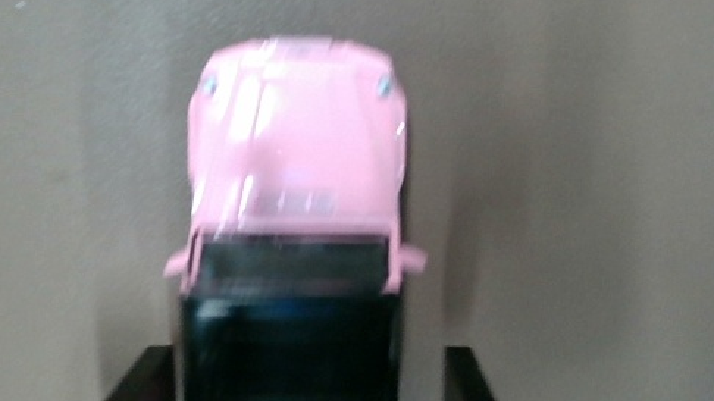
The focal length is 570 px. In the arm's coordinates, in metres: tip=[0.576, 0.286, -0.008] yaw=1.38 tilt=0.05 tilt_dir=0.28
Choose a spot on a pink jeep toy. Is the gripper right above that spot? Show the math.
Pink jeep toy: at (293, 262)
Spot straight below the gripper: (309, 365)
Gap right in the picture ≈ -0.001 m
Gap up in the picture ≈ 0.041 m
Picture right, in the arm's axes = (cos(yaw), sin(yaw)) = (cos(1.38), sin(1.38)) = (0.190, 0.982)
Picture up, in the arm's axes = (-sin(yaw), cos(yaw)) = (-0.982, 0.190)
Move = gap right × picture right + gap up × picture up = -0.001 × (0.190, 0.982) + 0.041 × (-0.982, 0.190) = (-0.040, 0.007) m
New position = tip + move = (0.576, 0.286) + (-0.040, 0.007) = (0.536, 0.293) m
Distance to move = √((-0.040)² + 0.007²) = 0.041 m
Lined up (within 0.02 m)? 0.041 ≥ 0.02, so no
